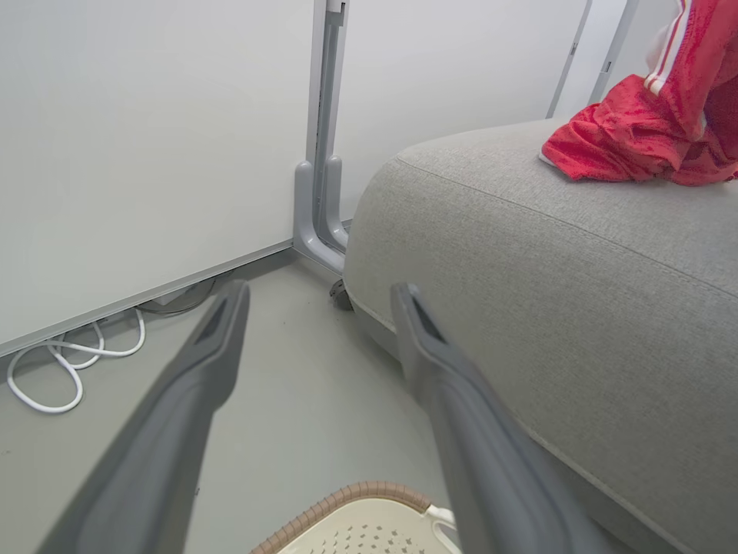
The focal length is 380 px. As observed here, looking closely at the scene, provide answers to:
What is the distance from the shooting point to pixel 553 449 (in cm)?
40.2

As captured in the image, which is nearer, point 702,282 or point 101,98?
point 702,282

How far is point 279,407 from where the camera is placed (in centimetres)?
53.8

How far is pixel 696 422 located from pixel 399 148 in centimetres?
74.8

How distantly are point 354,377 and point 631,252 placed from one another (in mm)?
406

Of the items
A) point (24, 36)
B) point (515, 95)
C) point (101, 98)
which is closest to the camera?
point (24, 36)

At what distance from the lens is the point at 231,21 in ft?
1.580

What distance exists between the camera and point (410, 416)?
1.832 ft

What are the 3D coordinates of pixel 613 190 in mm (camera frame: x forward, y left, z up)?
(380, -236, 84)

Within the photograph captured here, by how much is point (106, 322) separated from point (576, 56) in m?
1.524

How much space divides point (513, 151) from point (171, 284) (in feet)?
1.813

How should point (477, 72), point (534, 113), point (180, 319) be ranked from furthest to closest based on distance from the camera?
point (534, 113)
point (477, 72)
point (180, 319)

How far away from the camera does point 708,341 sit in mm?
294

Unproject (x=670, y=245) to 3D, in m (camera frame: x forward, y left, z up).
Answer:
(0.324, -0.246, 0.026)

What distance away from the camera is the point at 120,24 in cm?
39.0

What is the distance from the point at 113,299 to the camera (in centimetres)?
54.3

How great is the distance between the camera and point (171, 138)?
49.6 cm

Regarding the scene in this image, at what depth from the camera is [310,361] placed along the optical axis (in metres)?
0.616

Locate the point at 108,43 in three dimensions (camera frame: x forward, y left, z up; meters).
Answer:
(0.391, 0.301, 0.271)

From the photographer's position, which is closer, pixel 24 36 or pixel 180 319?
pixel 24 36

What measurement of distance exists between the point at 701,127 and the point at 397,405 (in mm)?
472

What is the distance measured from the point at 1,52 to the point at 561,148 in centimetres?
58.6

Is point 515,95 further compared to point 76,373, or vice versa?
point 515,95
